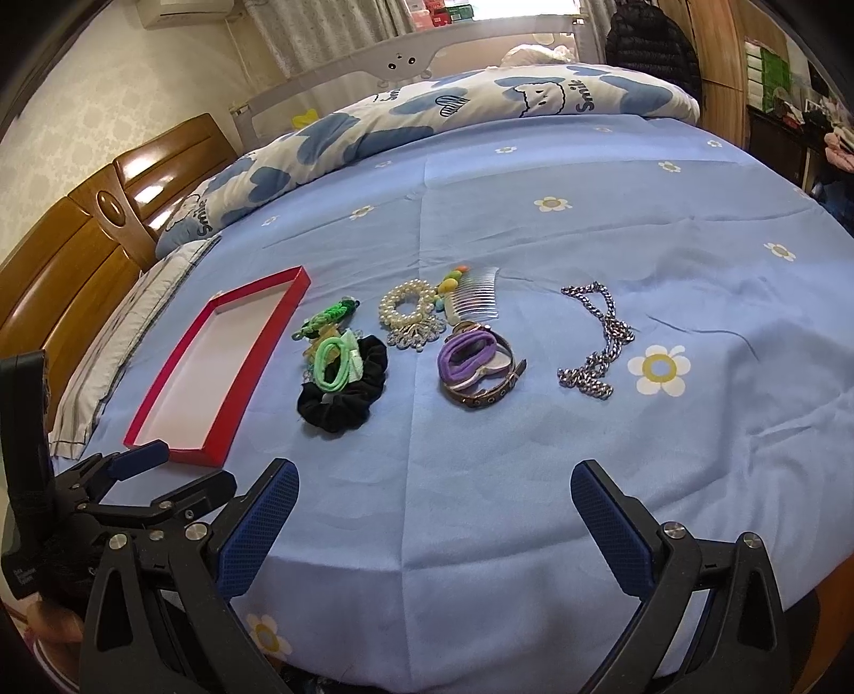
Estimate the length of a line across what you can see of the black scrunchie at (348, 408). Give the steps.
Physical size ≈ 7.7 cm
Edges: (309, 423), (387, 360)
Size in the image = √((387 − 309)² + (423 − 360)²) = 100 px
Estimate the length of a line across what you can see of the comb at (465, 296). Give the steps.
Physical size ≈ 4.7 cm
Edges: (445, 299), (495, 293)
Size in the image = √((495 − 445)² + (299 − 293)²) = 50 px
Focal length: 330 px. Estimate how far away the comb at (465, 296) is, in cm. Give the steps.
Depth = focal length × physical size ÷ size in the image = 330 × 4.7 ÷ 50 = 31.0 cm
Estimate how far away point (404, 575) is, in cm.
15.2
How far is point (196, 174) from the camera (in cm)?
107.4
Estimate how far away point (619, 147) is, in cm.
50.3
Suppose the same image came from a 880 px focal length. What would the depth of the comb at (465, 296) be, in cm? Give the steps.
Depth = focal length × physical size ÷ size in the image = 880 × 4.7 ÷ 50 = 82.7 cm
